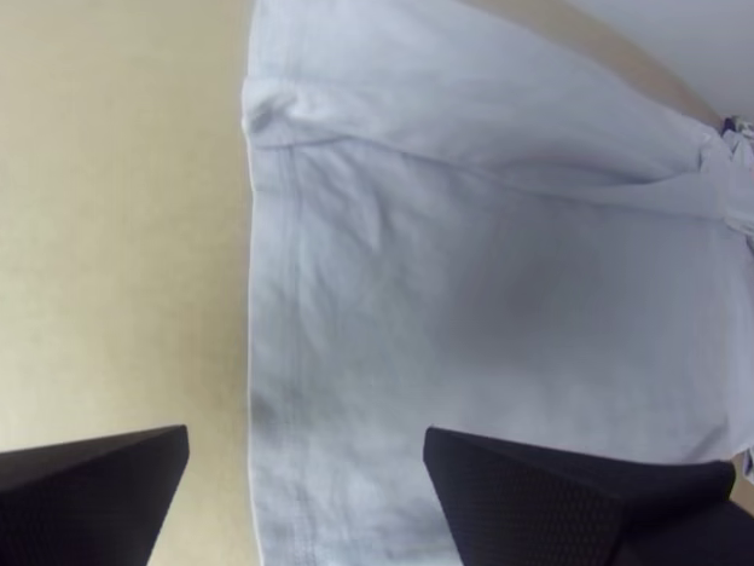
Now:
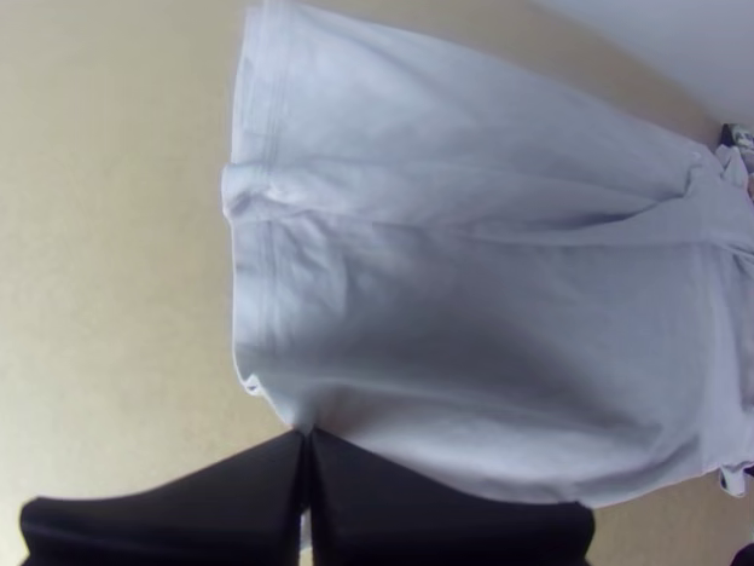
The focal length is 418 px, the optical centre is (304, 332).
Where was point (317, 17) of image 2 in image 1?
out of view
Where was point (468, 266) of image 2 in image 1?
[505, 210]
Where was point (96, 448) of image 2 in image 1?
[75, 405]
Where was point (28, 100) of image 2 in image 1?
[28, 42]
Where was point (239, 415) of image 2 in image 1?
[253, 364]
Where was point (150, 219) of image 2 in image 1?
[154, 146]
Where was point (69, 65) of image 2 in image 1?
[73, 10]
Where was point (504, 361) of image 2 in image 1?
[548, 312]
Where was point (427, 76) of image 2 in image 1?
[446, 32]
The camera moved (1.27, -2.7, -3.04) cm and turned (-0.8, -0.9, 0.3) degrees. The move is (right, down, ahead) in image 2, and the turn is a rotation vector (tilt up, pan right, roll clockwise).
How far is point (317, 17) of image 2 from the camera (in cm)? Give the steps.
Same point in image 1: out of view, so can't triangulate
Depth ≈ 23.6 cm
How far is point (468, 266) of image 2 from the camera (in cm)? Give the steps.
Same point in image 1: (505, 210)
Lens distortion: too large to triangulate
Depth ≈ 20.5 cm
